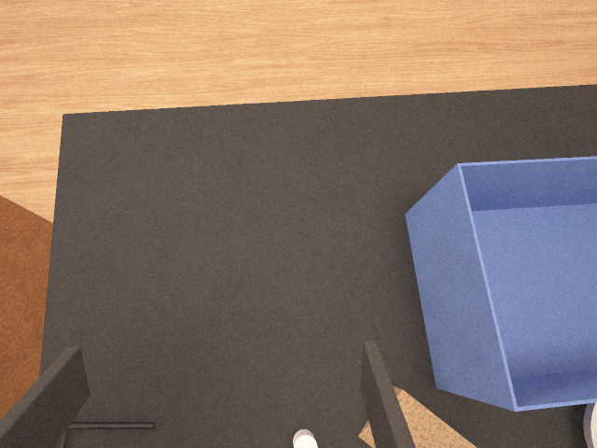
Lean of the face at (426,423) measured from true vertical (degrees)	55 degrees
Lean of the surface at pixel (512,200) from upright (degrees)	0 degrees
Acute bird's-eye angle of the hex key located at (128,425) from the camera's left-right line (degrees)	1 degree
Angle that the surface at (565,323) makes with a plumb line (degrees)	90 degrees
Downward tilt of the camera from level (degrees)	72 degrees
